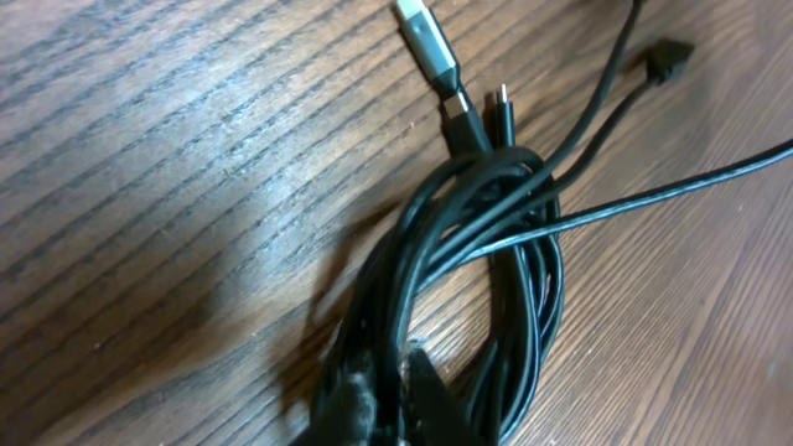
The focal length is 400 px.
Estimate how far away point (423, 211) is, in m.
0.120
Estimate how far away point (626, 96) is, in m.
0.195
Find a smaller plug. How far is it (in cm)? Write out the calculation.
Position in the image: (670, 53)
Endpoints: (648, 50), (683, 68)
Apparent size = sqrt((683 - 648)**2 + (68 - 50)**2) = 39 px
Actual size ~ 1.8 cm
Depth = focal length * actual size / apparent size = 400 * 1.8 / 39 = 18.5 cm
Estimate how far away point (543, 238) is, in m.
0.150
